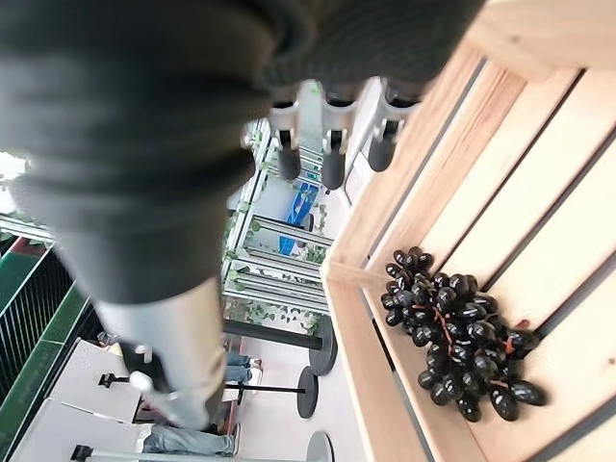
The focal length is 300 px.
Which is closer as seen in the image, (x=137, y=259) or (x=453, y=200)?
(x=137, y=259)

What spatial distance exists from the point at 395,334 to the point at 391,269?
0.267 feet

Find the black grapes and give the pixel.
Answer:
(456, 336)

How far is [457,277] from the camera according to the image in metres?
0.319

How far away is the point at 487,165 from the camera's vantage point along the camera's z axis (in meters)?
0.326

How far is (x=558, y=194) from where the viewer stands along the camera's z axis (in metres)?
0.261

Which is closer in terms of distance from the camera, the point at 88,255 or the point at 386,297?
the point at 88,255

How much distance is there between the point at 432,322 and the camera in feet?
1.057

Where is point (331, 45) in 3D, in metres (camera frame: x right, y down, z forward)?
(0.008, -0.044, 0.067)

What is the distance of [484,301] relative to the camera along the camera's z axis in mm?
292

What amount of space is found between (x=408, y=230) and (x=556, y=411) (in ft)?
0.711

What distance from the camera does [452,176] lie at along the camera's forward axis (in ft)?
1.136

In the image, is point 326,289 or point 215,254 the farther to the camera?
point 326,289

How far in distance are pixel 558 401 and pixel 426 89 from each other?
264 millimetres

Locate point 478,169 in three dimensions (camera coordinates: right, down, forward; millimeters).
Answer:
(203, -84, 335)

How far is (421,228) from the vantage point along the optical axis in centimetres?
38.0

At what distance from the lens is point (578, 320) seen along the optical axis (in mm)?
231

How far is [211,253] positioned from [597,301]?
0.957ft
